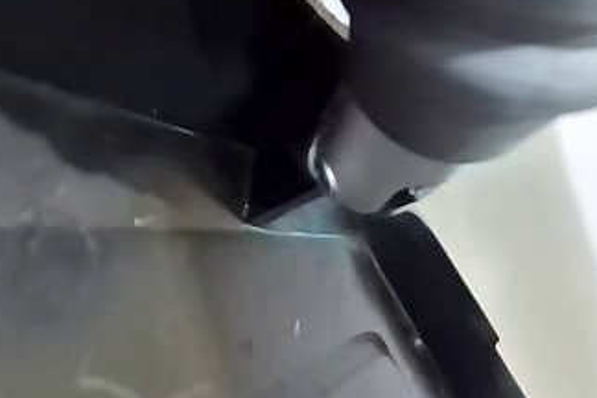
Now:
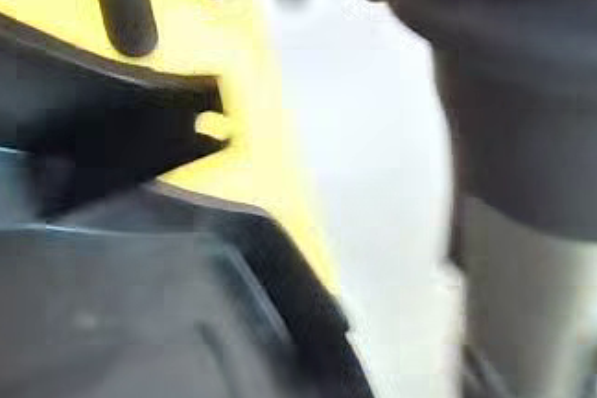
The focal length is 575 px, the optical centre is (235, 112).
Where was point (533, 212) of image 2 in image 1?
on the gripper
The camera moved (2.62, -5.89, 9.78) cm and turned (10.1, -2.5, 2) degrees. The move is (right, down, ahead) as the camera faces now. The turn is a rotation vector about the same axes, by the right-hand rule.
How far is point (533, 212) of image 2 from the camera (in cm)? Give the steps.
Match in image 1: it moves with the camera, so can't triangulate
Depth ≈ 8.2 cm
